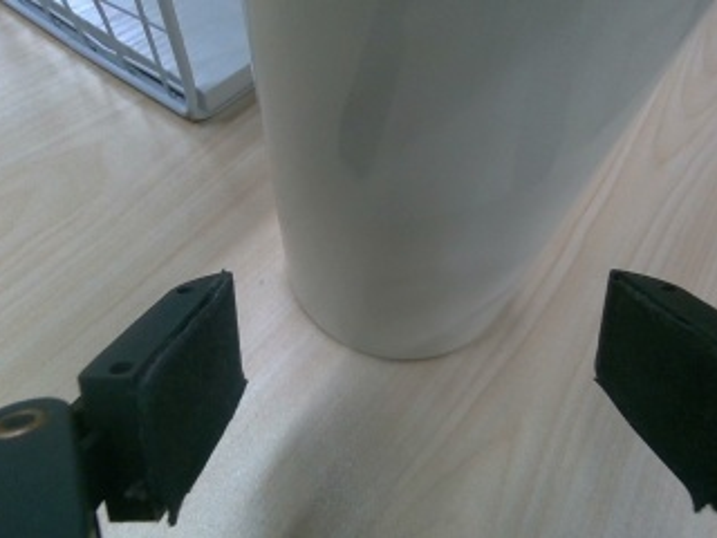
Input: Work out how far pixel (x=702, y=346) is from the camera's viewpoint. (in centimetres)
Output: 6.8 centimetres or so.
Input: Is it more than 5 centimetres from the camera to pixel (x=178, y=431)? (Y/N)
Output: Y
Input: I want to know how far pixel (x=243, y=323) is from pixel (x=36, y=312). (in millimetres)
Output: Close to 66 millimetres.
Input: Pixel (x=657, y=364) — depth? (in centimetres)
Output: Looks like 7.8 centimetres.
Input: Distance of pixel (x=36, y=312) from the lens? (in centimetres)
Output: 15.7 centimetres or so.
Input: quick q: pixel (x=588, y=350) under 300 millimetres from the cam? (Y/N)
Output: Y
